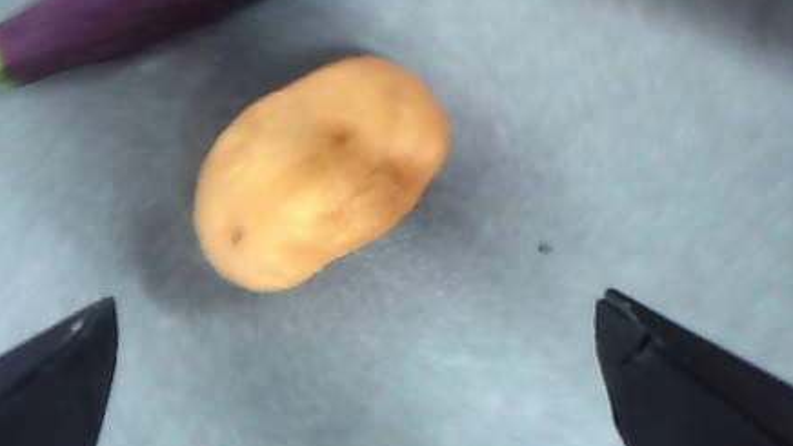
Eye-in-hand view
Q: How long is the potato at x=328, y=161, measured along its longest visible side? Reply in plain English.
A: Roughly 3.7 inches at its longest.
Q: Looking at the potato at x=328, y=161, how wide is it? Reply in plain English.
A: Maybe 2.4 inches.
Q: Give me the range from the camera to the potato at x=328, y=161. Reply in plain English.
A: Looks like 10.4 inches.
